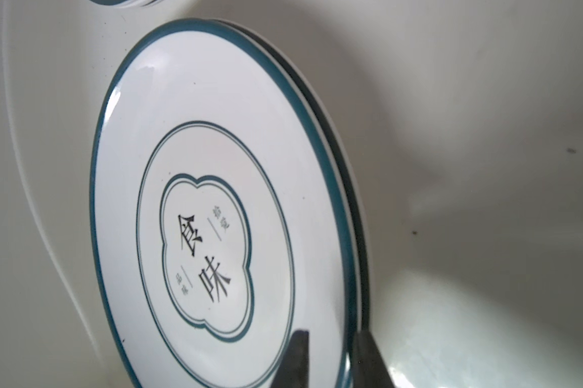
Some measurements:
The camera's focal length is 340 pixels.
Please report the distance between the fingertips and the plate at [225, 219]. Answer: Around 71mm, I'd say.
